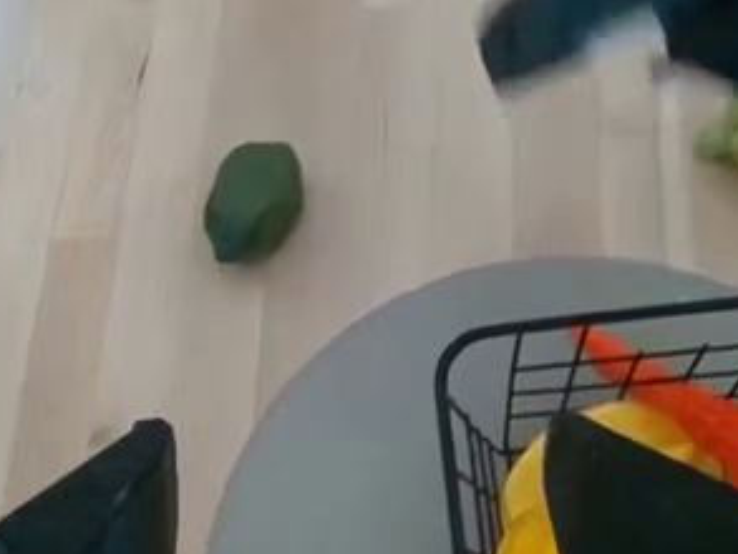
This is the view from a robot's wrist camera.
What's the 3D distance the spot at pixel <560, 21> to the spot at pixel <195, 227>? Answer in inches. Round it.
13 inches
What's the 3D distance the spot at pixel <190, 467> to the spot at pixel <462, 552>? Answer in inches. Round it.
7 inches
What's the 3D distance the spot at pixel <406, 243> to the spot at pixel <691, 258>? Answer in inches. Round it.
6 inches
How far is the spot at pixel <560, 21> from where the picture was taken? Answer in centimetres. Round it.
20 centimetres
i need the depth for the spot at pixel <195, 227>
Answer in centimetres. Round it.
49 centimetres
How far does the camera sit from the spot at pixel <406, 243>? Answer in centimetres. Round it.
48 centimetres
